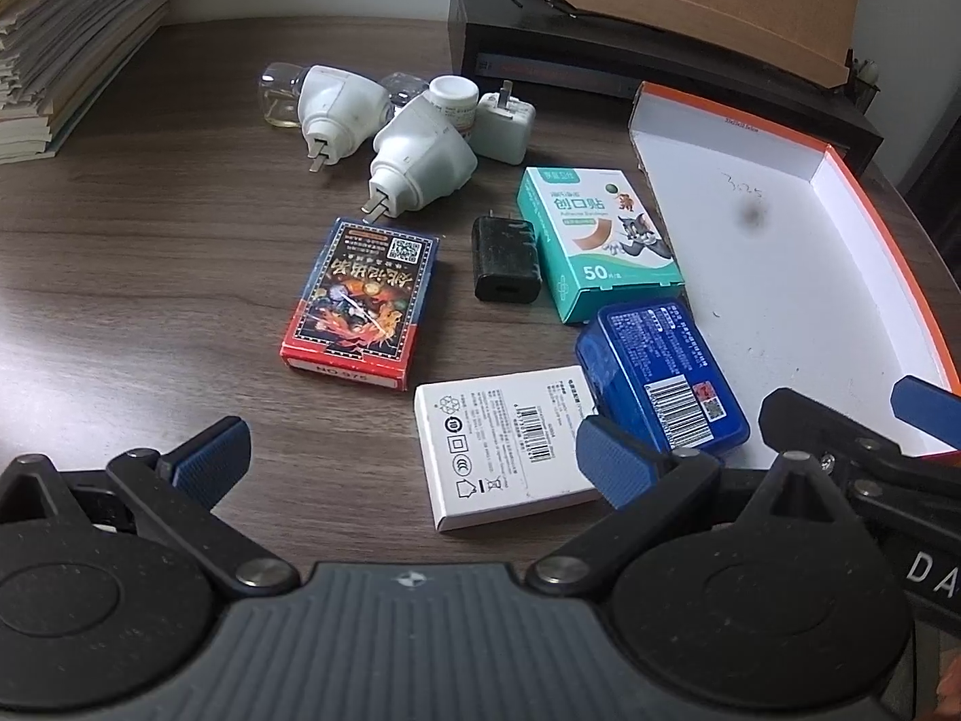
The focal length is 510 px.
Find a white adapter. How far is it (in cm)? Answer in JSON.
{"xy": [505, 123], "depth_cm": 32.3}
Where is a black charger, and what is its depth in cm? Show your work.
Pixel: (501, 259)
Edge pixels: (472, 259), (537, 256)
Span in pixels = sqrt((537 - 472)^2 + (259 - 256)^2) = 65 px
Physical span ≈ 3.6 cm
Distance from the camera = focal length * physical span / span in pixels = 510 * 3.6 / 65 = 28.2 cm
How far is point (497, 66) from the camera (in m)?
0.423
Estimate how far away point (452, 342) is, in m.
0.255
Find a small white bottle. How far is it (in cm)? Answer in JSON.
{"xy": [455, 99], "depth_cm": 30.1}
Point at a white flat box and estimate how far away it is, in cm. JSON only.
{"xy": [501, 445], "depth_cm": 19.5}
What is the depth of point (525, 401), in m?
0.208
